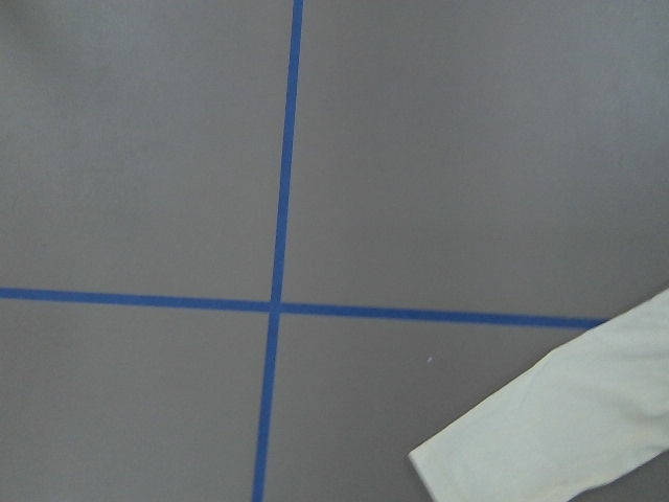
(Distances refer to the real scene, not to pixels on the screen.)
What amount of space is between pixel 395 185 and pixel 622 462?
298 millimetres

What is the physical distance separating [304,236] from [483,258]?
16.0 centimetres

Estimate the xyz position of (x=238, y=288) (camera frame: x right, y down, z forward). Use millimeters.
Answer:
(-84, 30, 425)

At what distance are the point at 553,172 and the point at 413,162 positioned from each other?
0.130m

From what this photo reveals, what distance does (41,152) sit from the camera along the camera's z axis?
456 millimetres

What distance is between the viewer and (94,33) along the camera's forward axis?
19.08 inches

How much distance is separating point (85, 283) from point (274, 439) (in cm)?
21.4

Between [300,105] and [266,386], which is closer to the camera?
[266,386]

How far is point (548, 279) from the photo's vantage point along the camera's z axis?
0.431m

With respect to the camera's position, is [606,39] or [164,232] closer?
[164,232]

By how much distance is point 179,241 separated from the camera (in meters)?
0.434

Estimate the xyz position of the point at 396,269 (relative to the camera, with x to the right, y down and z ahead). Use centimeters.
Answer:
(5.4, 1.4, 42.9)

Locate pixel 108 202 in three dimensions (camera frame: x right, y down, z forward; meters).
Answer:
(-0.207, -0.047, 0.444)

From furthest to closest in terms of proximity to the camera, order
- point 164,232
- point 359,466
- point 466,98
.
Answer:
point 466,98
point 164,232
point 359,466

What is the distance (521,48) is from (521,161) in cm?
11.9

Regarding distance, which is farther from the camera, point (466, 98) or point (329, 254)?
point (466, 98)

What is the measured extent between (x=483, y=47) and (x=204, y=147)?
0.947ft

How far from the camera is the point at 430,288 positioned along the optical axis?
1.402 ft

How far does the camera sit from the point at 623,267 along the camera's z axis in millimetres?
432

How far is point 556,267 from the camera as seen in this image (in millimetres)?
433

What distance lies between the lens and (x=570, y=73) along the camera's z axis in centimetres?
47.1

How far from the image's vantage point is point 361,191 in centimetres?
44.4

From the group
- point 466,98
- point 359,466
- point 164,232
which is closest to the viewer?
point 359,466
